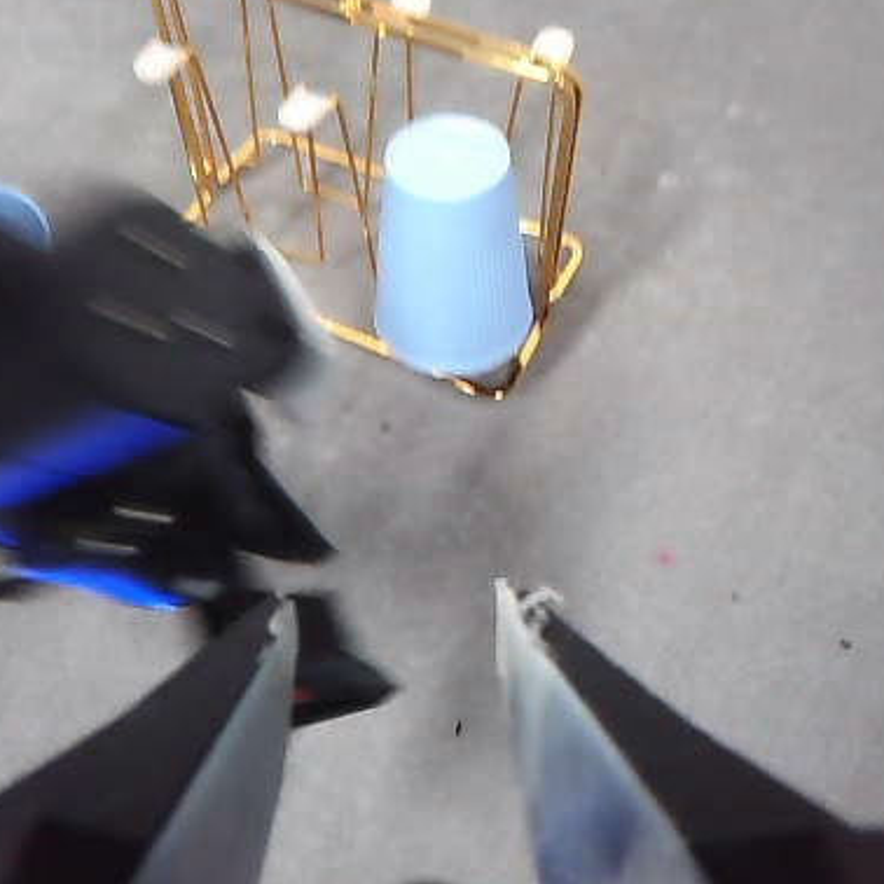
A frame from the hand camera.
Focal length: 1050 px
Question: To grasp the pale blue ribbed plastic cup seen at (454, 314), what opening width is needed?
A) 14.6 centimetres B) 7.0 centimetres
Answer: B)

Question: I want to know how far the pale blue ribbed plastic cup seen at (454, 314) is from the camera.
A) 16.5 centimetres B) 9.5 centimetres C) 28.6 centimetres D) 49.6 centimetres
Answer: D)

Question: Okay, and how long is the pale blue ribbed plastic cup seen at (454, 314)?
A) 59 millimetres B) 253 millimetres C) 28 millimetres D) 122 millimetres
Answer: D)

